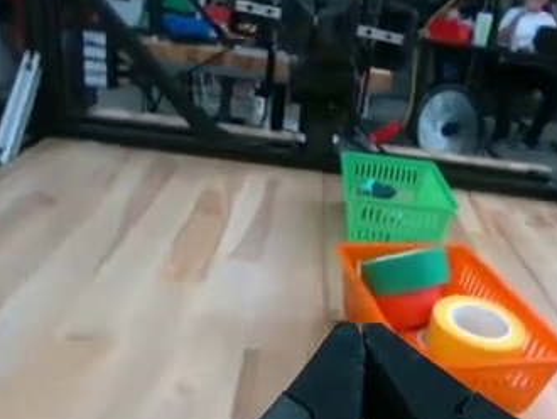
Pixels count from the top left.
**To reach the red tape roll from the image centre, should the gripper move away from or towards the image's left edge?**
away from

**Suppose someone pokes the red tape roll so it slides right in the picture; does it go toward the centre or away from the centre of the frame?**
away from the centre

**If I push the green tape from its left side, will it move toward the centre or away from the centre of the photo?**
away from the centre

